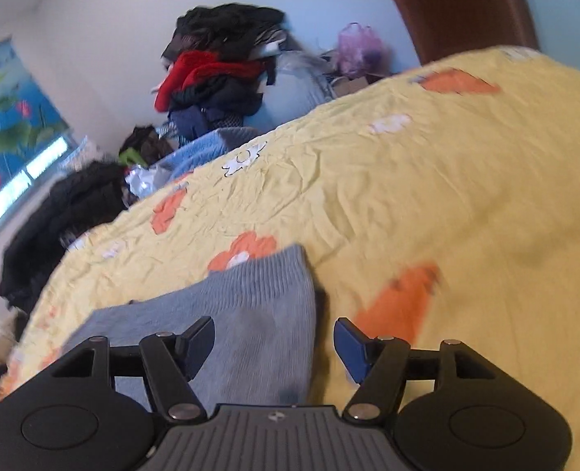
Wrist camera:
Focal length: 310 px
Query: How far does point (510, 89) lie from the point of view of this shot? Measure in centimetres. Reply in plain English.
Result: I'd say 30 cm.
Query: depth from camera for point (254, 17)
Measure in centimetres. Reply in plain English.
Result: Around 165 cm.
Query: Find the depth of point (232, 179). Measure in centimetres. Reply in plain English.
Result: 51 cm.
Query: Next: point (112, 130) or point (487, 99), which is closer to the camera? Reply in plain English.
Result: Looks like point (487, 99).
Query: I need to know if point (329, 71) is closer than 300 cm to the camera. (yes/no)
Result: yes
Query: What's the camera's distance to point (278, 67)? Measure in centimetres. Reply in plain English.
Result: Close to 161 cm.
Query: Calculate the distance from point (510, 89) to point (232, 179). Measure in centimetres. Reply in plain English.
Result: Around 47 cm, point to point.
